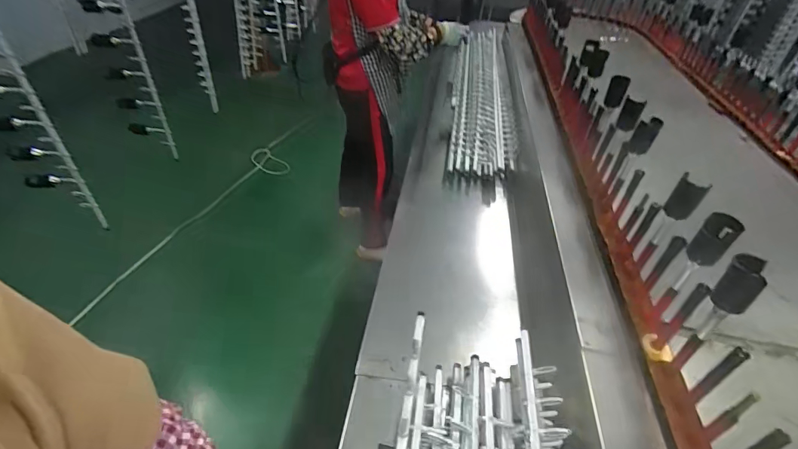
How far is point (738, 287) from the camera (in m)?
0.52
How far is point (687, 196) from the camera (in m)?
0.67
